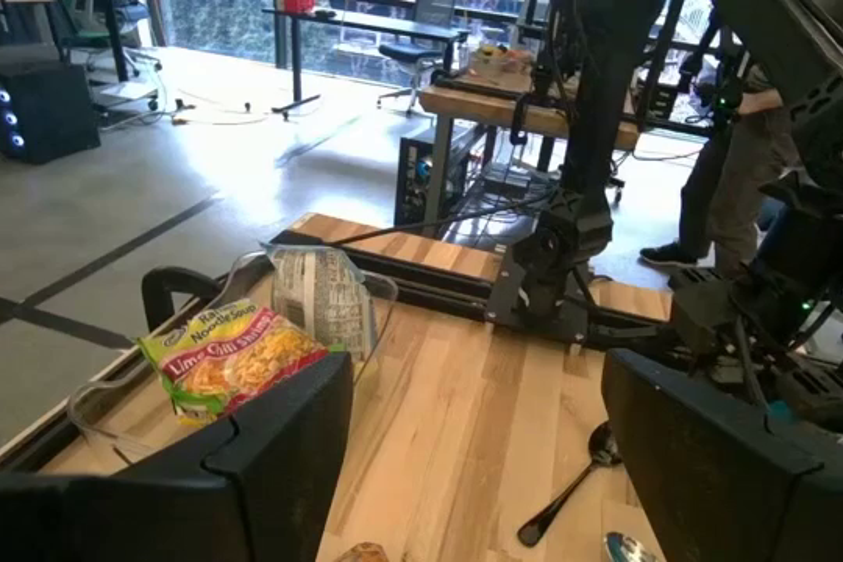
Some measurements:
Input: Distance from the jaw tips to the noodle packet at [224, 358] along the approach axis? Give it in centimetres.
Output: The noodle packet at [224, 358] is 26.4 cm ahead.
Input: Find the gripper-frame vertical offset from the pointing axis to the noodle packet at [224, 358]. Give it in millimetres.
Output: It's 137 mm down.
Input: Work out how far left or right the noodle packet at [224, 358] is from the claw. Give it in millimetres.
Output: Something like 185 mm left.
